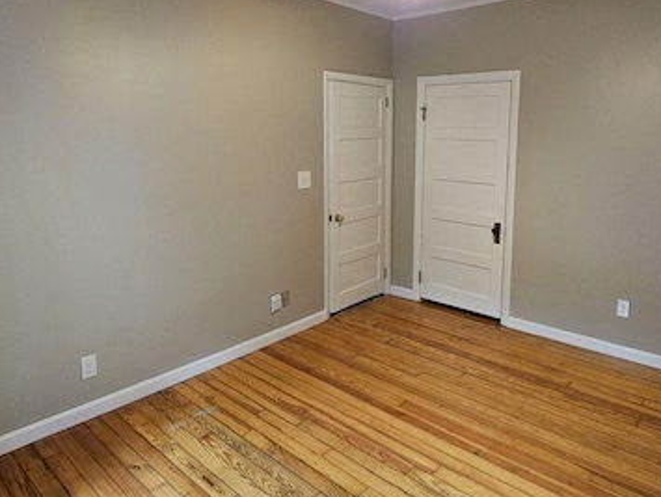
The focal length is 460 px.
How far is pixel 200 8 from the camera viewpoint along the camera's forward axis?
8.94ft

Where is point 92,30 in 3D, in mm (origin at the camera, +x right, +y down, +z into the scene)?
(-1232, -1154, 2359)

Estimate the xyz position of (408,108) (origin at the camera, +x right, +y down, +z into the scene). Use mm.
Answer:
(741, -1313, 4089)

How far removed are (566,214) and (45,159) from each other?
3.33 meters

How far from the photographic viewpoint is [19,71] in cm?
219

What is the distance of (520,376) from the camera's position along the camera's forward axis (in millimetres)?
3096

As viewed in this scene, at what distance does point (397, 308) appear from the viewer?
4294mm

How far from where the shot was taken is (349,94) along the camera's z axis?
3.76m

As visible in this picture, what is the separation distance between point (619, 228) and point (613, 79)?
103cm

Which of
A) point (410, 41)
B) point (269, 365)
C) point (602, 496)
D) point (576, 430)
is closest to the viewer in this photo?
point (602, 496)

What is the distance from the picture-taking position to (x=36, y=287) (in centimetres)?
246

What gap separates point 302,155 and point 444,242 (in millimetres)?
1526

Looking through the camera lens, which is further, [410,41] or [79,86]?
[410,41]

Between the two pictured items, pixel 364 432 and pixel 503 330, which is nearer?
pixel 364 432

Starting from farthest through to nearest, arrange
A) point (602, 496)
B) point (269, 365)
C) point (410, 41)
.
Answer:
point (410, 41)
point (269, 365)
point (602, 496)

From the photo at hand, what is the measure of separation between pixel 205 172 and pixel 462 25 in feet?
7.88

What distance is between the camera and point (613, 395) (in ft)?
9.36

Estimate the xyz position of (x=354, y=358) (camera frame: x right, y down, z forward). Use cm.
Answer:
(19, 74, 340)

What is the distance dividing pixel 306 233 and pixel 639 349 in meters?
2.52

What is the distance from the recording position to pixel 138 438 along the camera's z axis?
2628 millimetres

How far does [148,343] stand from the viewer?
2.95m

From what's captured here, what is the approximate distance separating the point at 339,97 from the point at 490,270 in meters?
1.91

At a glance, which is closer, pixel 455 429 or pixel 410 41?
pixel 455 429
